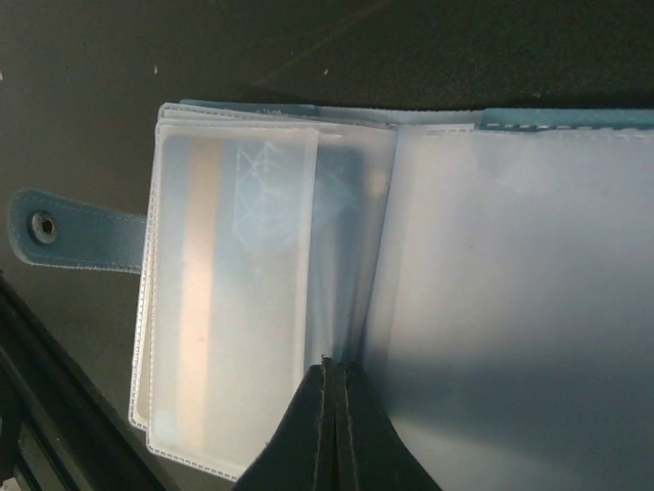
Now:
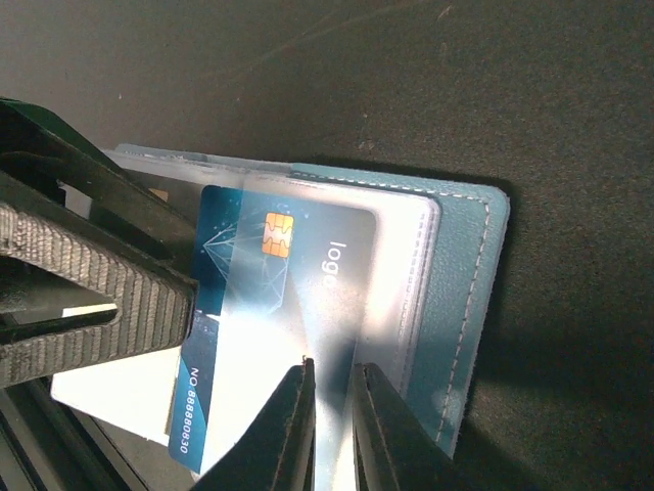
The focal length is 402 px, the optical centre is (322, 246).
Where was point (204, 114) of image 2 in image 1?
[275, 91]
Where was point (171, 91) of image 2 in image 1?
[225, 62]
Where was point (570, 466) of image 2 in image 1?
out of view
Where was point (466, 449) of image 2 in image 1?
out of view
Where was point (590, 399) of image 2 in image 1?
out of view
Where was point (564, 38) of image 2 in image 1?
out of view
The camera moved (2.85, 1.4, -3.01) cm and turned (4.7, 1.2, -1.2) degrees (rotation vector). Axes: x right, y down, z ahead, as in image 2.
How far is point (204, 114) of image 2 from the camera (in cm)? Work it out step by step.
Same point in image 1: (275, 91)
Lens distortion: small
With the camera's turn undone = (275, 91) rotated by (-4.7, -1.2, 1.2) degrees = (271, 126)
Shift in x = 271 - 204 = 67 px
Pixels from centre = 271 - 322 = -51 px
Depth = (focal length * move right - pixels from centre * move ahead) / shift = (402 * 2.85 - (-51) * (-3.01)) / 67 = (1145.7 - 153.51) / 67 = 992.19 / 67 = 14.8 cm
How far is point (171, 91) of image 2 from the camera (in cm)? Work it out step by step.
Same point in image 1: (225, 62)
Lens distortion: small
With the camera's turn undone = (225, 62) rotated by (-4.7, -1.2, 1.2) degrees = (223, 98)
Shift in x = 223 - 171 = 52 px
Pixels from centre = 223 - 322 = -99 px
Depth = (focal length * move right - pixels from centre * move ahead) / shift = (402 * 2.85 - (-99) * (-3.01)) / 52 = (1145.7 - 297.99) / 52 = 847.71 / 52 = 16.3 cm
